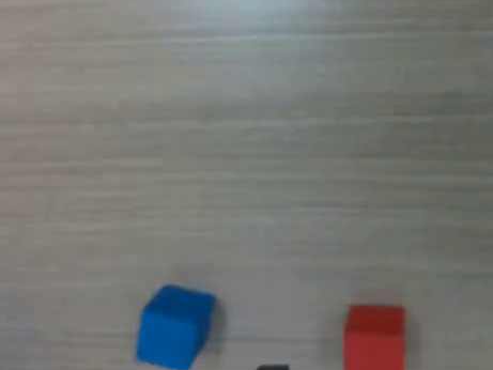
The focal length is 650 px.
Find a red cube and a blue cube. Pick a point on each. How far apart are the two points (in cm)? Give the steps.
Red cube: pixel (374, 345), depth ≈ 27.9 cm
Blue cube: pixel (174, 325), depth ≈ 28.8 cm
Difference in the image plane ≈ 8.7 cm
Depth difference = 28.8 - 27.9 = 0.9 cm
Distance = sqrt(difference in the image plane^2 + depth difference^2) = sqrt(8.7^2 + 0.9^2) = 8.7 cm
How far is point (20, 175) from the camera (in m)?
0.31
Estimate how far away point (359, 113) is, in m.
0.28
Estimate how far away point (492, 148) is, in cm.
28.0
